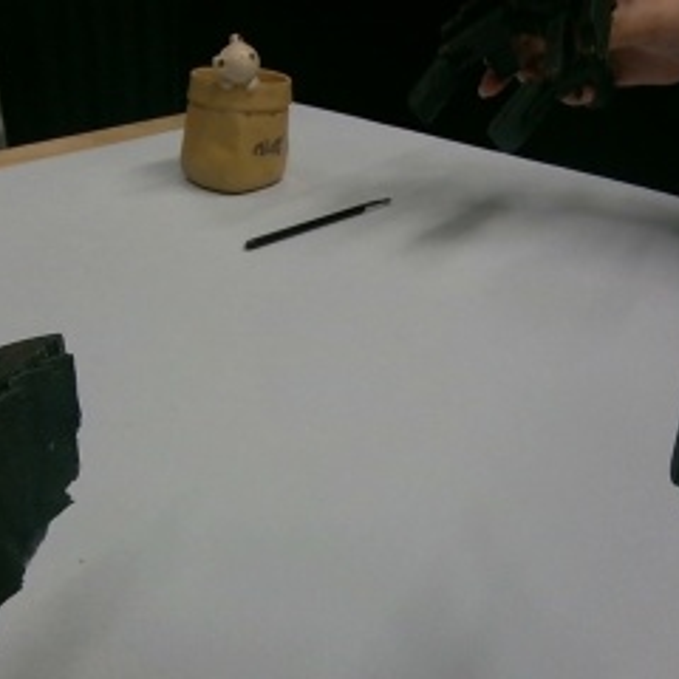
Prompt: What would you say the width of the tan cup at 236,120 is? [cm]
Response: I'd put it at 7.5 centimetres.

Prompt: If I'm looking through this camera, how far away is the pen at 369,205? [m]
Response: Looks like 0.464 metres.

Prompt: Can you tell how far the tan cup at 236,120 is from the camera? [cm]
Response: It's about 43.2 centimetres away.

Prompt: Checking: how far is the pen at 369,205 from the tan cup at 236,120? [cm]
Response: Close to 11.4 centimetres.

